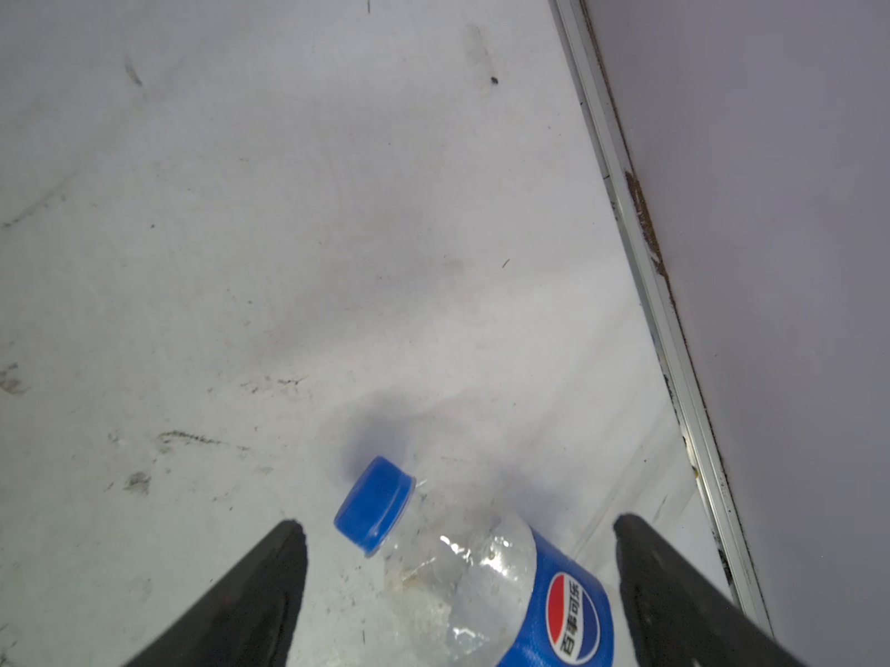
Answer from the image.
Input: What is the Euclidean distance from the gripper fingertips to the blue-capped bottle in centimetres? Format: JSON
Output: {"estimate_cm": 7.1}
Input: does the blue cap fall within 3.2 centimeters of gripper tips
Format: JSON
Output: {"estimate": false}
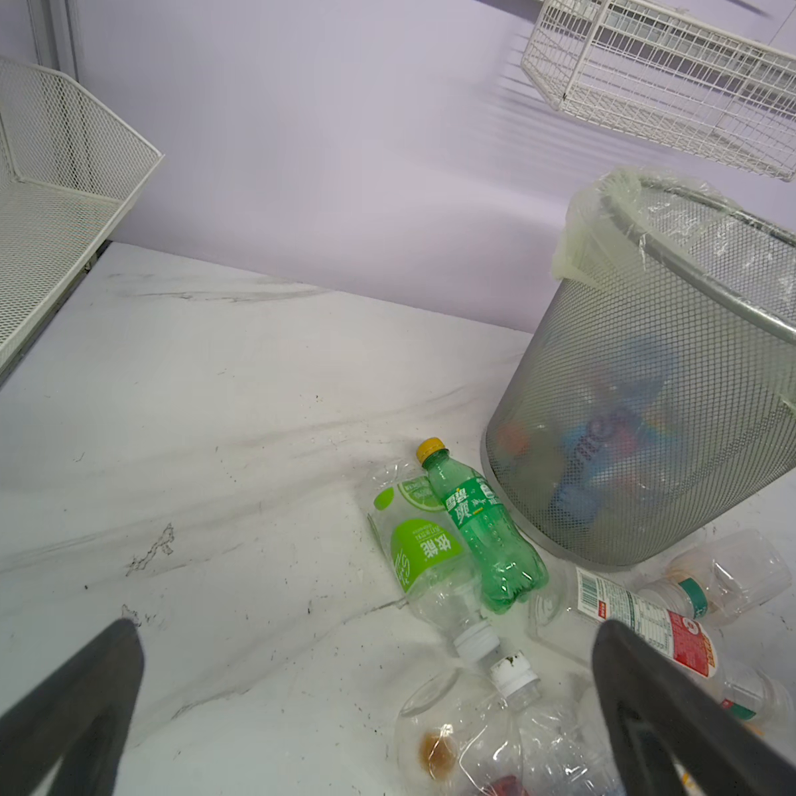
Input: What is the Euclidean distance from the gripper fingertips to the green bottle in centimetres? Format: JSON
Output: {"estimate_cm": 31.7}
